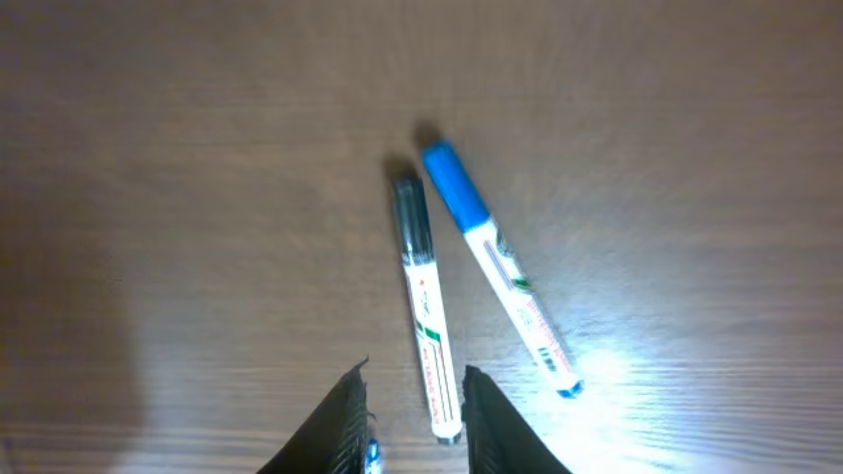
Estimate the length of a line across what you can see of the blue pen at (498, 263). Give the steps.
Real size ≈ 14.6 cm
Endpoints: (432, 146), (574, 397)
Apparent size = sqrt((574 - 432)^2 + (397 - 146)^2) = 288 px
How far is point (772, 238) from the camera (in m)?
0.212
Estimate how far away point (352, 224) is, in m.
0.211
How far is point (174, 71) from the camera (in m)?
0.194
